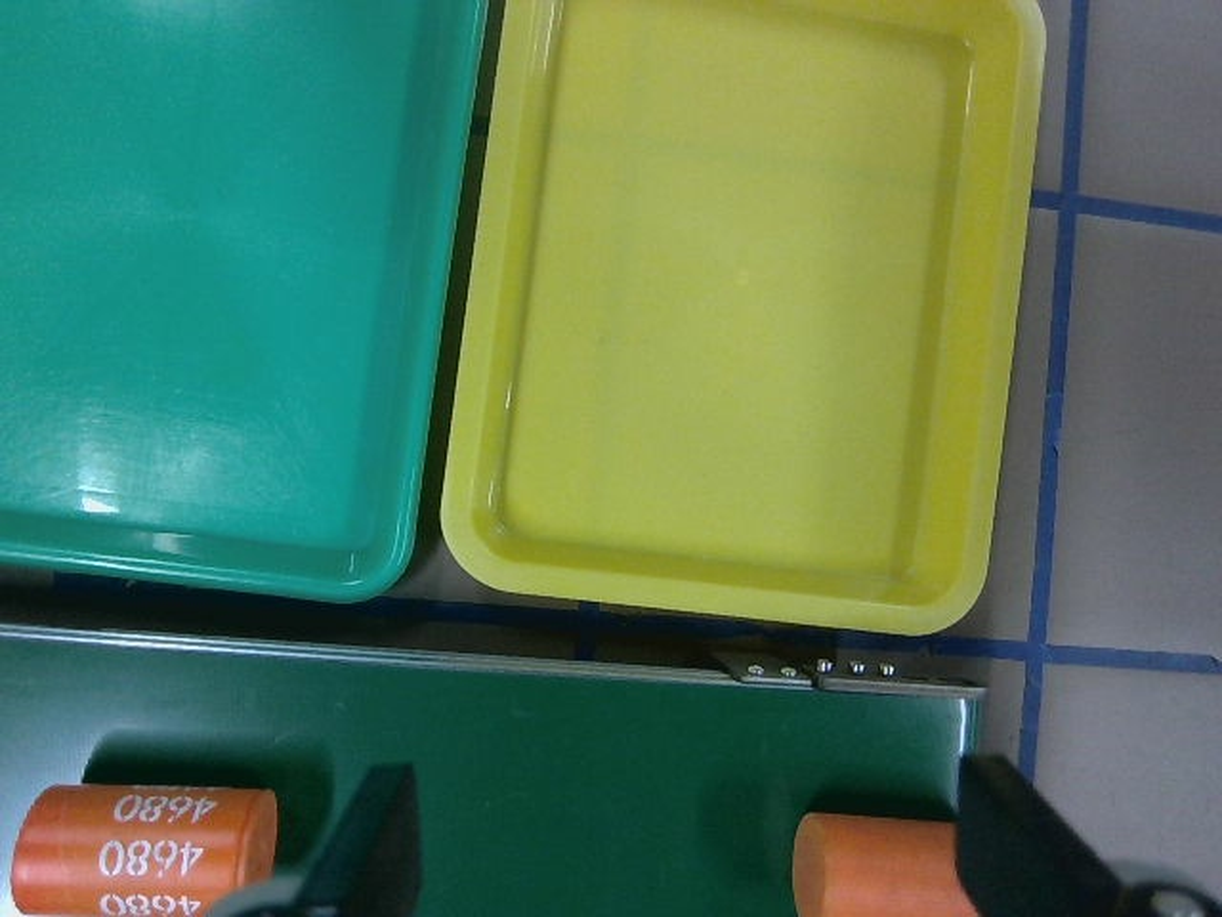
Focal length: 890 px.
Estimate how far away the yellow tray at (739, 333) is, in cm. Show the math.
Physical size ≈ 26.1 cm
Opposite edges: (474, 261), (1013, 323)
Size in the image = √((1013 − 474)² + (323 − 261)²) = 543 px
Depth = focal length × physical size / size in the image = 890 × 26.1 / 543 = 42.8 cm
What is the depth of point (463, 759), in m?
0.36
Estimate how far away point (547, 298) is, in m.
0.43
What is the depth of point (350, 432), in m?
0.42
